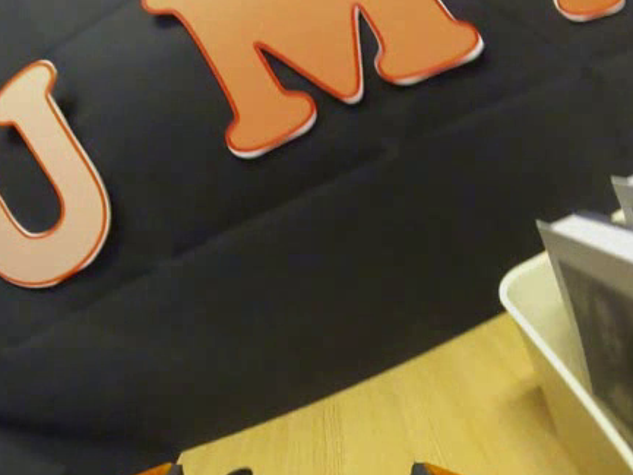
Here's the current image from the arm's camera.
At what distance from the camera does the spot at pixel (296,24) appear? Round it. roughly 22 inches
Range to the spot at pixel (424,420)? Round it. roughly 21 inches
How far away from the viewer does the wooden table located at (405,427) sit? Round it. roughly 21 inches
